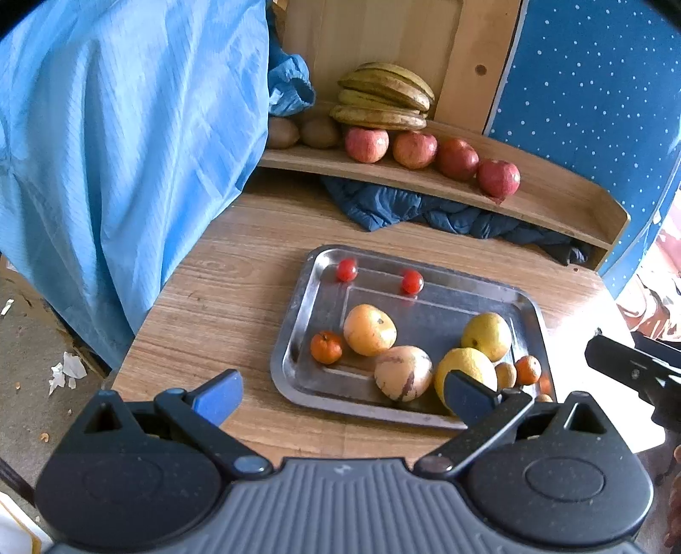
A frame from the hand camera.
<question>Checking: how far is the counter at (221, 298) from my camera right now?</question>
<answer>31.6 cm.</answer>
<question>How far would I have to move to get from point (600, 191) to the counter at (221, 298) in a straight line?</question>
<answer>69.3 cm.</answer>
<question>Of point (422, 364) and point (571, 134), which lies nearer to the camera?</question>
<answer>Point (422, 364).</answer>
